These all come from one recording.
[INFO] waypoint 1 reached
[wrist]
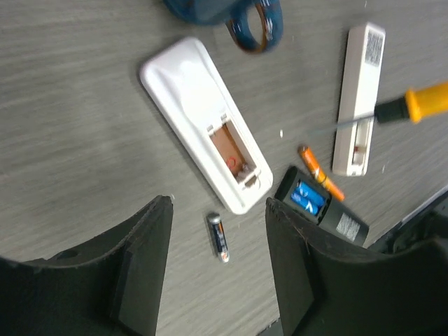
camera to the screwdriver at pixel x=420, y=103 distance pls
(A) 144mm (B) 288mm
A
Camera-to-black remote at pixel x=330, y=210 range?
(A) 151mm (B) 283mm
B
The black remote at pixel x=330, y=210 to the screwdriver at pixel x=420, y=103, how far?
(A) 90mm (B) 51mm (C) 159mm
C
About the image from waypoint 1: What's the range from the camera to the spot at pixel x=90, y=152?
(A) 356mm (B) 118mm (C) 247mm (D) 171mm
D
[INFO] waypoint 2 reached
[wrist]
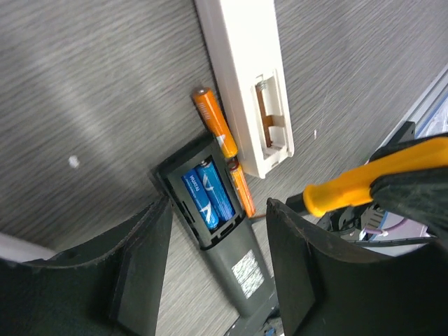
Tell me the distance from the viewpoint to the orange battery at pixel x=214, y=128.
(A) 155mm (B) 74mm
A
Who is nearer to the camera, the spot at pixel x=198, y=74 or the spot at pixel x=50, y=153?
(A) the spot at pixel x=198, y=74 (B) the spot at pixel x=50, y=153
B
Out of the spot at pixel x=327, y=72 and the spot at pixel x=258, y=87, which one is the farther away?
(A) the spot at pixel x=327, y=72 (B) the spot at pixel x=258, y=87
A
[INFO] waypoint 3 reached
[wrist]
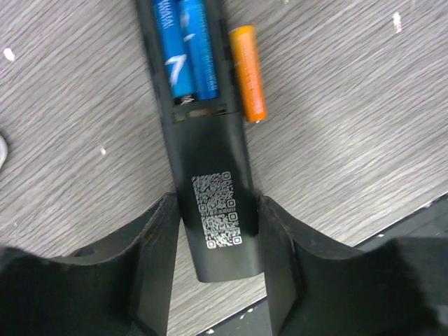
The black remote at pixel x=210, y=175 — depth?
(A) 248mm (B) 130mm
B
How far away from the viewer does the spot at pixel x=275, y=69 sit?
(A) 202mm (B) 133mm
B
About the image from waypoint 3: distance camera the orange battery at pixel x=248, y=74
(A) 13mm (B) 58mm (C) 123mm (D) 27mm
C
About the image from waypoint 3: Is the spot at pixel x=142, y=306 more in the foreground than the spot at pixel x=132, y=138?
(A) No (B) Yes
B
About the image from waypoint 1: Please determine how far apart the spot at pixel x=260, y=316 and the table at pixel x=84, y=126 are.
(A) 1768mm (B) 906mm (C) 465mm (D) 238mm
D
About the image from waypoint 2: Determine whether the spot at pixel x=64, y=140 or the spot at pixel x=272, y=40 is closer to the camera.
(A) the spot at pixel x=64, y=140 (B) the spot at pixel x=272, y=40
A
